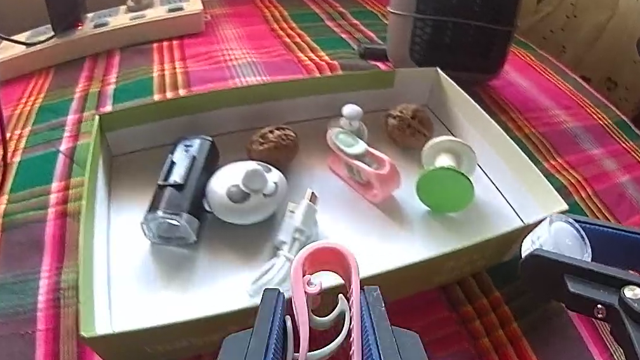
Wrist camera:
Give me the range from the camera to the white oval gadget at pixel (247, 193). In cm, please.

Depth: 19.2 cm.

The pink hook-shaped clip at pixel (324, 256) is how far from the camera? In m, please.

I'd estimate 0.123 m.

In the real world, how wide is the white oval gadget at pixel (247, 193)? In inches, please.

I'd put it at 1.6 in.

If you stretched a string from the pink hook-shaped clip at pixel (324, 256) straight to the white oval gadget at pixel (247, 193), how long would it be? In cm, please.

Around 8.1 cm.

